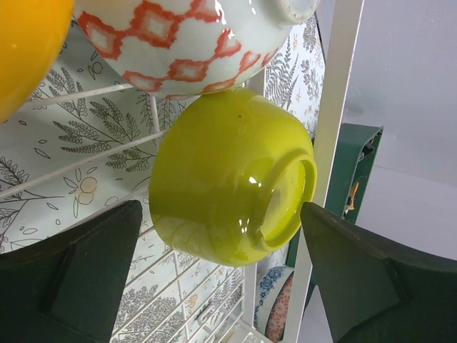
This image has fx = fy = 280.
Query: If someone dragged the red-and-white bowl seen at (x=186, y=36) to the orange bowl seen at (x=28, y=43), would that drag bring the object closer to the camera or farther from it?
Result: Closer
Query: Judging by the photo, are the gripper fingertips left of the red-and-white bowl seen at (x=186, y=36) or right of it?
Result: Right
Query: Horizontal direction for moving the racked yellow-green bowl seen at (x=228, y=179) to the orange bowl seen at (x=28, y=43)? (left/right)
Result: Left
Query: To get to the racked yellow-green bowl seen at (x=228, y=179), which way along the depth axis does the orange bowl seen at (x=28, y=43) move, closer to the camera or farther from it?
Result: Farther
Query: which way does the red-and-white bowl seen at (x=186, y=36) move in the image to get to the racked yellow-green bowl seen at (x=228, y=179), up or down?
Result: Down
